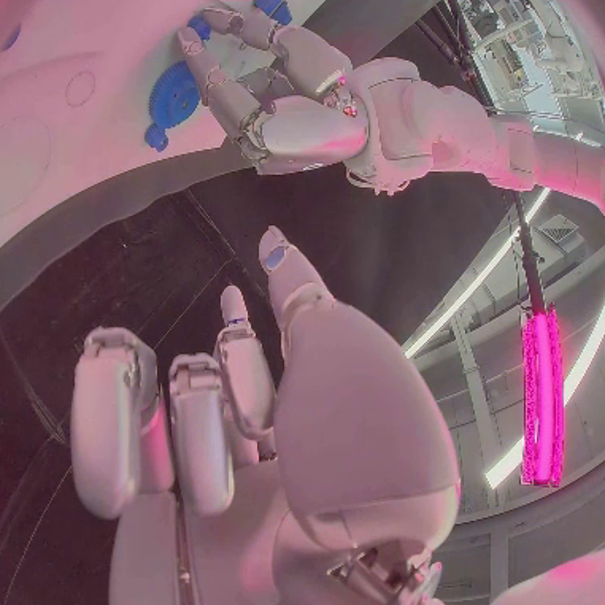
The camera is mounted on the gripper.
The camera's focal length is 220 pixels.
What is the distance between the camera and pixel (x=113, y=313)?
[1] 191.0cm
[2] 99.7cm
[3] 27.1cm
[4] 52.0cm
4
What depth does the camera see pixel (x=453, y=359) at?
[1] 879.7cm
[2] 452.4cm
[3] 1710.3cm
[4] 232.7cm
4
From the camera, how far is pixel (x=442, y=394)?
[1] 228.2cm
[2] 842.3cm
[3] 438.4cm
1
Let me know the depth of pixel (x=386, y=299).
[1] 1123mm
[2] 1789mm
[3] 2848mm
1
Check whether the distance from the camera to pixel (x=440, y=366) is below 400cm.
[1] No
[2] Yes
2
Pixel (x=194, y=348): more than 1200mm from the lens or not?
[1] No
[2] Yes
1
